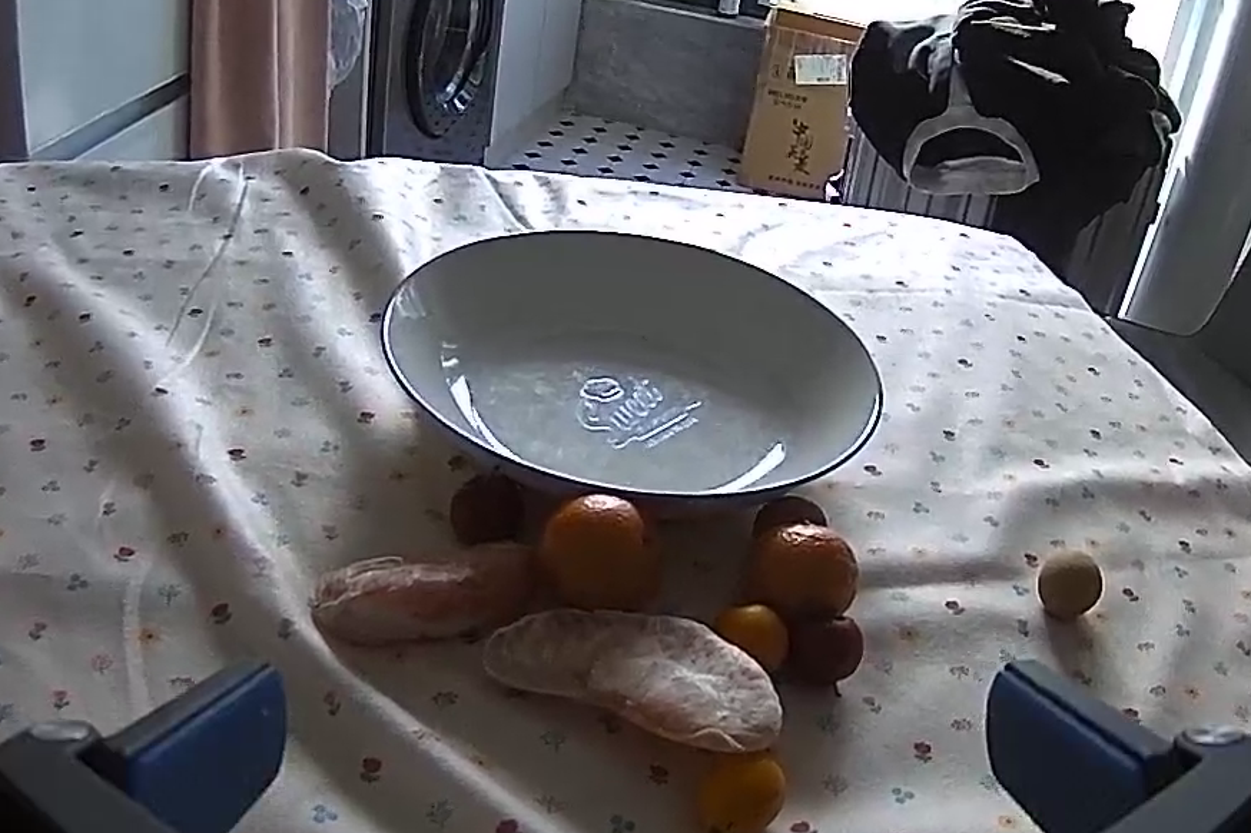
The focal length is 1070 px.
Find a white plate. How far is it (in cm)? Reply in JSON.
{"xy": [577, 355], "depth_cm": 47.5}
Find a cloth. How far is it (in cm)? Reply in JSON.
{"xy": [67, 471], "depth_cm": 36.3}
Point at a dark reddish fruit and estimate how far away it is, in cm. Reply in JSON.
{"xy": [490, 503], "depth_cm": 36.8}
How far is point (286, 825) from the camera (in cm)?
26.4
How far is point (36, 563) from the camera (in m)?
0.32
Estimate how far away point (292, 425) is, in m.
0.41
